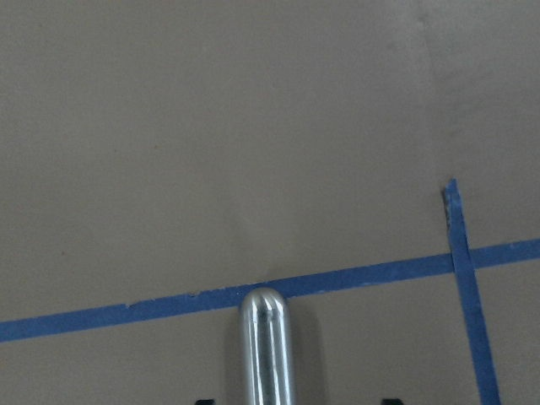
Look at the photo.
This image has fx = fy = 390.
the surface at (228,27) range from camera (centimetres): 21.1
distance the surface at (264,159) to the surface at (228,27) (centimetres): 7.5
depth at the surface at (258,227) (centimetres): 20.2
